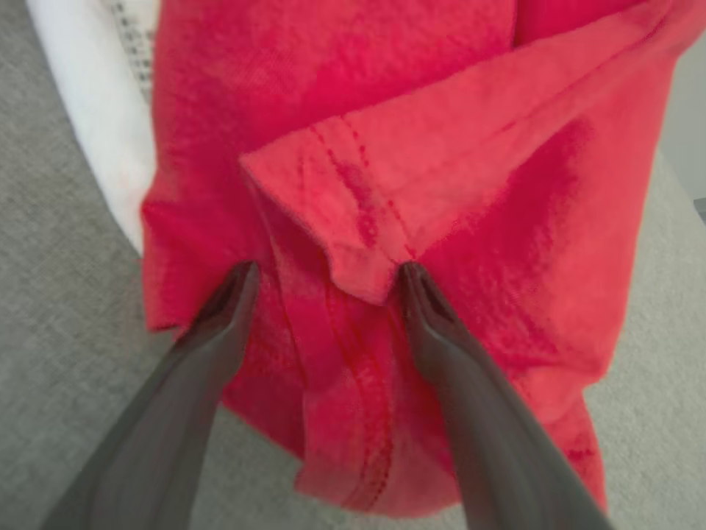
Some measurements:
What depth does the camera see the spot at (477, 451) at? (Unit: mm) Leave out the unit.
66
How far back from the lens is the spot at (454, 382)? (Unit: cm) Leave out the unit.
7.6
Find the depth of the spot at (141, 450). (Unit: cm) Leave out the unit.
5.5
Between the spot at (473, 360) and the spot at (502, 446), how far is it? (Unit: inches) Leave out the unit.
0.7
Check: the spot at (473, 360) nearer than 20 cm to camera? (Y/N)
Y.
